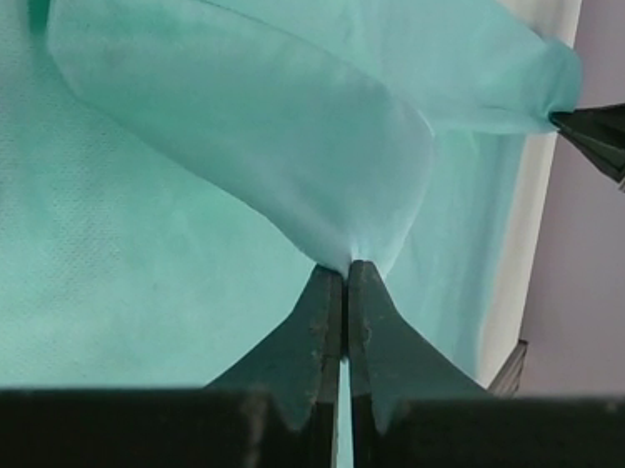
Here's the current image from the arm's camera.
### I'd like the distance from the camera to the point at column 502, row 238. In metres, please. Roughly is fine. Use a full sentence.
Relative to the camera, the point at column 502, row 238 sits at a depth of 0.66 m.

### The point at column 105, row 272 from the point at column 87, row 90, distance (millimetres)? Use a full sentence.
The Euclidean distance from the point at column 105, row 272 to the point at column 87, row 90 measures 59 mm.

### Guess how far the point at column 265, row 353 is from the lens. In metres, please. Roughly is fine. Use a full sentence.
The camera is separated from the point at column 265, row 353 by 0.09 m.

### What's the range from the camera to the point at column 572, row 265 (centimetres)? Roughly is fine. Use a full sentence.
From the viewpoint of this photo, the point at column 572, row 265 is 87 cm away.

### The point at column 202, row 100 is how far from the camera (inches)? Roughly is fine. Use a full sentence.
Relative to the camera, the point at column 202, row 100 sits at a depth of 8 in.

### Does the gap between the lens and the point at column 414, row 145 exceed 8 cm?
Yes.

